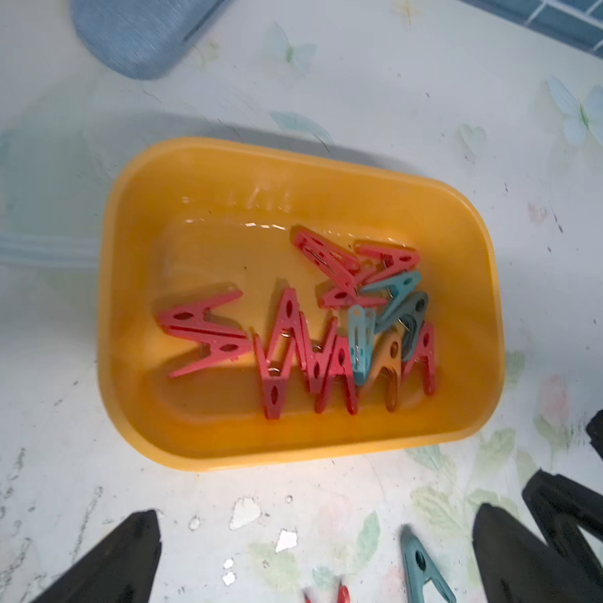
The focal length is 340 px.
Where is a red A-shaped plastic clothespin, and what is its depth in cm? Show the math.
Position in the image: (184, 321)
Edge pixels: (197, 302), (213, 364)
Span in the image = sqrt((213 - 197)**2 + (364 - 302)**2) = 64 px
Physical span ~ 4.0 cm
Distance from the camera = focal length * physical span / span in the image = 340 * 4.0 / 64 = 21.2 cm
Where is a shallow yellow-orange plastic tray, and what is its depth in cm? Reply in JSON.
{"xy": [207, 202], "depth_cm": 23.2}
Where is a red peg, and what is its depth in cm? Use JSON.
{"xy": [274, 382], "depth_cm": 23.5}
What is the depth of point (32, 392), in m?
0.199
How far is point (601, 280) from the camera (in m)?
0.387
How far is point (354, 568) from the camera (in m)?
0.248
